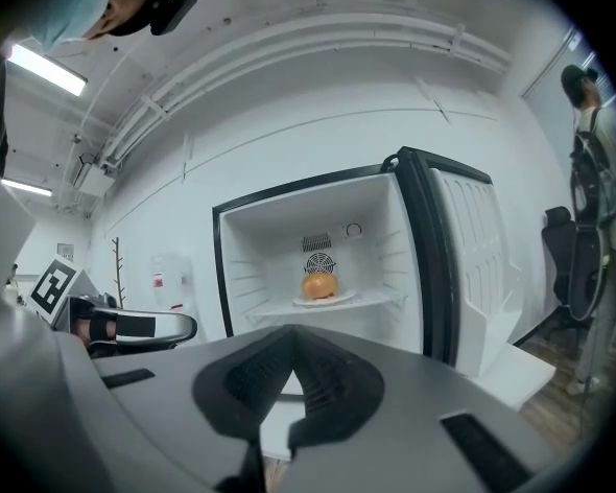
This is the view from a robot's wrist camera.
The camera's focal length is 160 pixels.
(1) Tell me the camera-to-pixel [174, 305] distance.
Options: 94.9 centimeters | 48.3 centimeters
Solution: 94.9 centimeters
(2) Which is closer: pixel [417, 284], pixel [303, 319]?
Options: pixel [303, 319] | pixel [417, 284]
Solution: pixel [417, 284]
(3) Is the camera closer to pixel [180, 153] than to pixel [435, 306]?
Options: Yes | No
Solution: No
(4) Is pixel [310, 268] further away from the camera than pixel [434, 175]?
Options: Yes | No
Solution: Yes
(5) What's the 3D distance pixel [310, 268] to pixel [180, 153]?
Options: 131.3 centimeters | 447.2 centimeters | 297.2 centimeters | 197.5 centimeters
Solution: 197.5 centimeters
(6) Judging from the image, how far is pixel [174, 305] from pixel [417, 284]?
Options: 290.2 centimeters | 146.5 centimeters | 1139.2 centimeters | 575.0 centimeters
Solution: 146.5 centimeters
